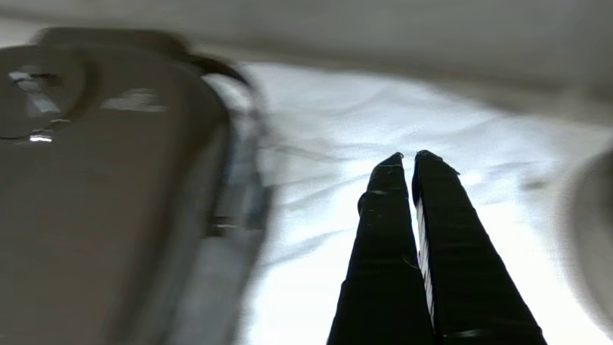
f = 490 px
Query: Pixel (496, 216): how much farther than the cooker seen at (43, 197) (centimetres)? A rough figure will do.
Result: around 14 centimeters
Query: how far away is pixel (551, 38) from the camera in this shot
[centimetres] A rough figure will do.
Result: around 50 centimeters
Query: Can you tell how far pixel (512, 122) is from the camera (centimetres)? A rough figure will do.
Result: around 52 centimeters
Query: Estimate the camera's range to pixel (137, 325). [centimetres] A rough figure will do.
Result: around 30 centimeters
